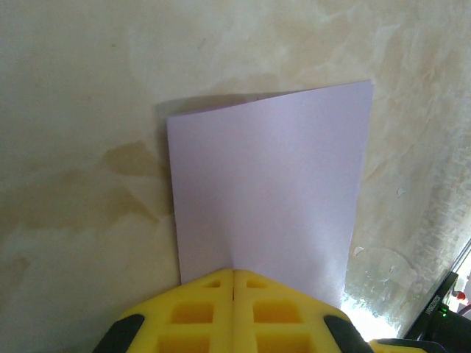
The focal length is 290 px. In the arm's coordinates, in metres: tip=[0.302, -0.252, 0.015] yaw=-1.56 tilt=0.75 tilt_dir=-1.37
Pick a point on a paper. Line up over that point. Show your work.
Paper: pixel (267, 169)
Where the gripper would land: (230, 282)
Gap right in the picture ≈ 0.013 m
Gap up in the picture ≈ 0.037 m
Picture right, in the arm's axes = (cos(yaw), sin(yaw)) = (cos(-1.56), sin(-1.56)) = (0.011, -1.000)
Picture up, in the arm's axes = (-sin(yaw), cos(yaw)) = (1.000, 0.011)
Move = gap right × picture right + gap up × picture up = 0.013 × (0.011, -1.000) + 0.037 × (1.000, 0.011) = (0.037, -0.013) m
New position = tip + move = (0.302, -0.252) + (0.037, -0.013) = (0.339, -0.265) m
Distance to move = √(0.037² + (-0.013)²) = 0.039 m
Already lined up (within 0.02 m)? 0.039 ≥ 0.02, so no
